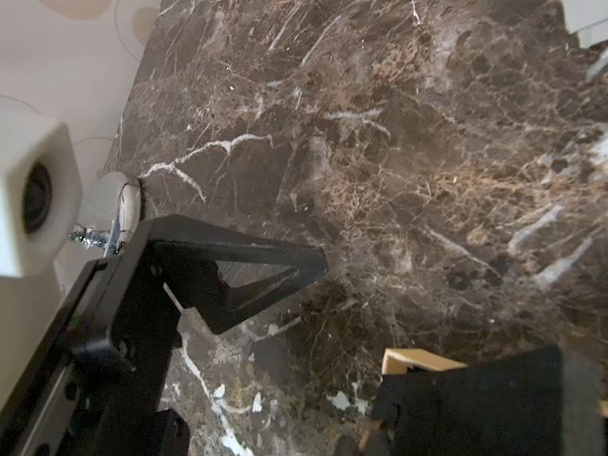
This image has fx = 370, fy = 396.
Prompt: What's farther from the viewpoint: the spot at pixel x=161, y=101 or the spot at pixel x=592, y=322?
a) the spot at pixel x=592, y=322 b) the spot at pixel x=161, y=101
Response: b

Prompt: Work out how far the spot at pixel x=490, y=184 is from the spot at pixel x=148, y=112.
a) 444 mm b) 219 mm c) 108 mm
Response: a

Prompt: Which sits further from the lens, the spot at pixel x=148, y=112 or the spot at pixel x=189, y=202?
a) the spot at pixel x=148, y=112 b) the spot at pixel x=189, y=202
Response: a

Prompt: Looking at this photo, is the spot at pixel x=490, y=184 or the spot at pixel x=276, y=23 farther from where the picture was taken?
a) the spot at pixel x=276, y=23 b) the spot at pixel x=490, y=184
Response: a

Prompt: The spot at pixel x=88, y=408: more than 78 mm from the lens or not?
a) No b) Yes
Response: b

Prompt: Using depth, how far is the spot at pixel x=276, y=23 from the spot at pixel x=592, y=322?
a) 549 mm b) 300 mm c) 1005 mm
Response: b

